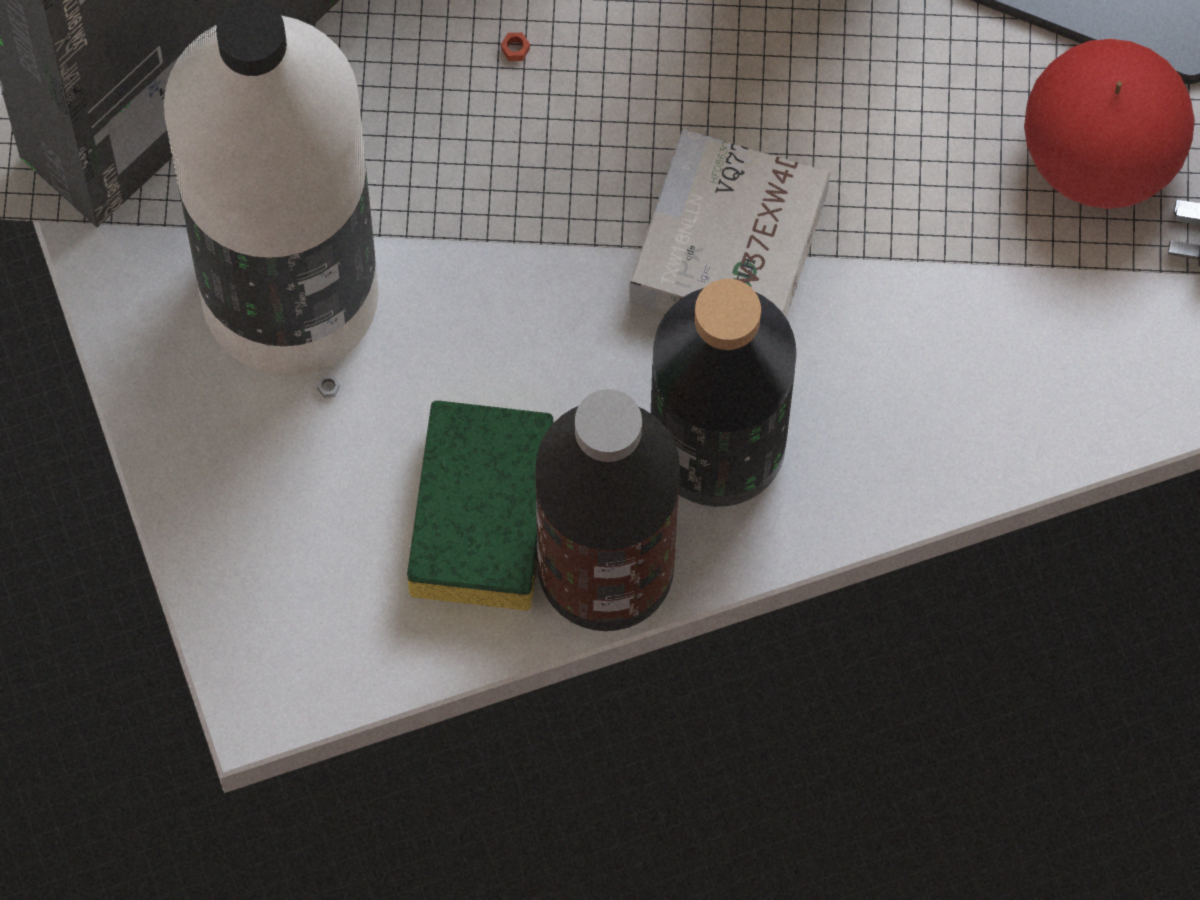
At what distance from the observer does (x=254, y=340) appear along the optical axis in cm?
238.8

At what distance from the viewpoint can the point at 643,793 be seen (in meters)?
3.15

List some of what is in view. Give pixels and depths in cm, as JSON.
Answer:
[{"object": "box", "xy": [728, 223], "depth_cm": 242.5}, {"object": "bottle", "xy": [606, 512], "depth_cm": 223.7}]

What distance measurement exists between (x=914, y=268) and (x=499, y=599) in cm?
27.2

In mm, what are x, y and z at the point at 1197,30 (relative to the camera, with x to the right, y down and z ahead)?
(301, -212, 2483)

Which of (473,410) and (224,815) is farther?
(224,815)

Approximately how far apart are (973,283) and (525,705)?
79.9 centimetres

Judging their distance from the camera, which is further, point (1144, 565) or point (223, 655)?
point (1144, 565)

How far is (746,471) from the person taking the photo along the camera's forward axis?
7.753 feet

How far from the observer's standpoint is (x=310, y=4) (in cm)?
246.6

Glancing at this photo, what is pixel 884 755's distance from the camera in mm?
3158

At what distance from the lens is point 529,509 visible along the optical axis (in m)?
2.37

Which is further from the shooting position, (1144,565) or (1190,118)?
(1144,565)

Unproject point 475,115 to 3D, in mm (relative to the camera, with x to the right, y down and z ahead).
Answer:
(-63, -168, 2474)

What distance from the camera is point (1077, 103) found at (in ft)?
7.87

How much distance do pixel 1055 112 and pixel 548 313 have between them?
269 mm

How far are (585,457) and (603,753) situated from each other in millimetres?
958

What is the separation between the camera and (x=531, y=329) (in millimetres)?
2436
